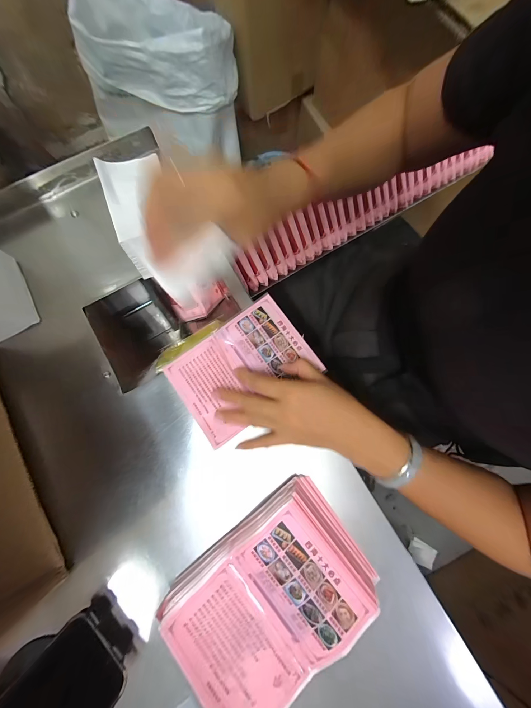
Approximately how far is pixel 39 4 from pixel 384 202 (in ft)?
4.60

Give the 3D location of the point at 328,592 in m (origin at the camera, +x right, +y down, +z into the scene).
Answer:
(0.059, 0.221, 0.219)

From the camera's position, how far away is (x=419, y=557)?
854mm

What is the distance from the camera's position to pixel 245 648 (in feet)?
0.72

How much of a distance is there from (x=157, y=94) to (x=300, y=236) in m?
0.52

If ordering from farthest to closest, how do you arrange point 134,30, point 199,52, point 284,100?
point 284,100 > point 134,30 > point 199,52

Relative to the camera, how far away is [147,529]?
256mm

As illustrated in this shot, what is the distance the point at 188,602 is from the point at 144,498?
10.4cm

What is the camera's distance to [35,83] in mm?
939

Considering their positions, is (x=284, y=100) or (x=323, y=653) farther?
(x=284, y=100)

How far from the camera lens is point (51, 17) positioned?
838 millimetres

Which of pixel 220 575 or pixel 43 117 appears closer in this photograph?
pixel 220 575

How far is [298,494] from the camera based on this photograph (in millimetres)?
241

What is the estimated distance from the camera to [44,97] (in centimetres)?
97.3

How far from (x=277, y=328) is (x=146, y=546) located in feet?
0.92

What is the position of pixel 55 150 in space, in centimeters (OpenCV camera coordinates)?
(-91.9, -88.9, 103.1)

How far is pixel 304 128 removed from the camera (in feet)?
3.12

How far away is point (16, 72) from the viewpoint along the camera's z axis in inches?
35.35

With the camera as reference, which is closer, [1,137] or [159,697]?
[159,697]

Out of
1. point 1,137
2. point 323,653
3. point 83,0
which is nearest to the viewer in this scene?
point 323,653

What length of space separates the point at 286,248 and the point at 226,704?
0.53 m

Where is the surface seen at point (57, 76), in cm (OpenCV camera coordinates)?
(-84.7, -113.3, 96.1)

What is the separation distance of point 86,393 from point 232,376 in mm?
184
